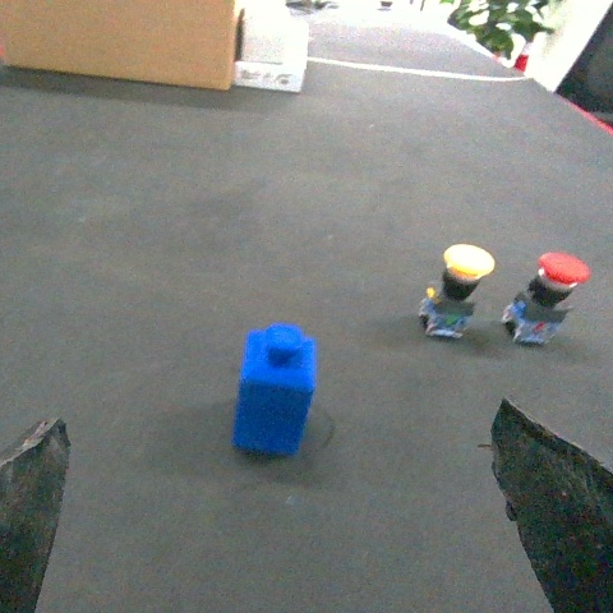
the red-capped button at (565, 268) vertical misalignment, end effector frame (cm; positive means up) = -11.0
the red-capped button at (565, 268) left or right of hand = right
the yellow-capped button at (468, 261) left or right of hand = right
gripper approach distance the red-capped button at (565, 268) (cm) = 31.3
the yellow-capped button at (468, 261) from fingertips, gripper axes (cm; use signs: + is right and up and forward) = [18.9, -10.5, 31.6]
